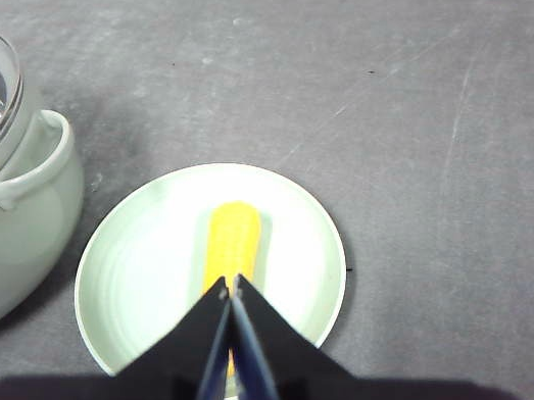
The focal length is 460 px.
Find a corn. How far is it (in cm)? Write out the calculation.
Pixel: (234, 235)
Opposite edges: (208, 244), (256, 250)
Span in pixels = √((256 - 208)² + (250 - 244)²) = 48 px
Real span ≈ 3.7 cm
Distance from the camera = focal length · real span / span in pixels = 460 · 3.7 / 48 = 35.5 cm
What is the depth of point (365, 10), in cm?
57.1
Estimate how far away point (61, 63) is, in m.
0.575
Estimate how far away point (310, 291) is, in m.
0.342
